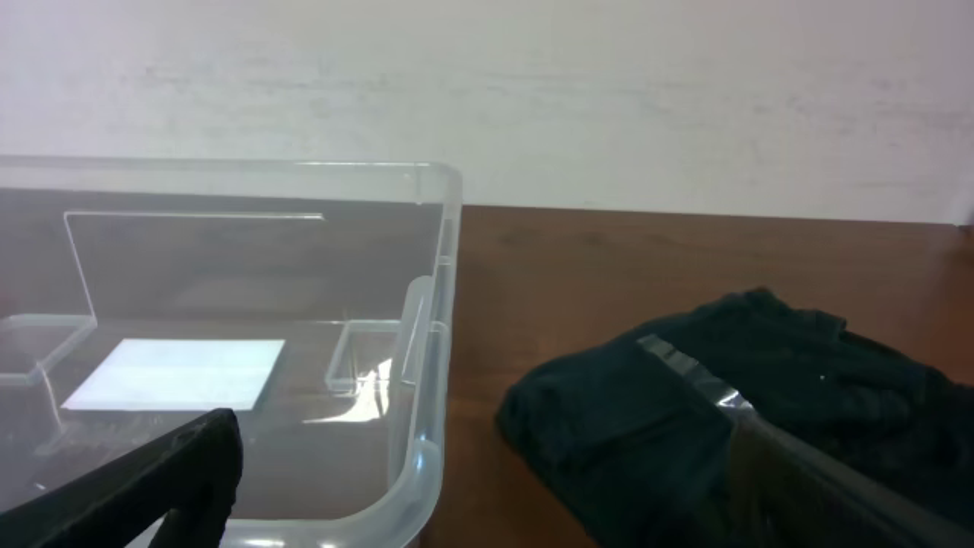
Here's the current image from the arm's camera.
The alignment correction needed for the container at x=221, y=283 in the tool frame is 201 mm to the left and 93 mm down.
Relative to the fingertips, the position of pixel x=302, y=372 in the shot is higher.
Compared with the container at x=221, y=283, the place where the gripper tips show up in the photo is lower.
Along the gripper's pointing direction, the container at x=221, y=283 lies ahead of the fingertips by 264 mm.
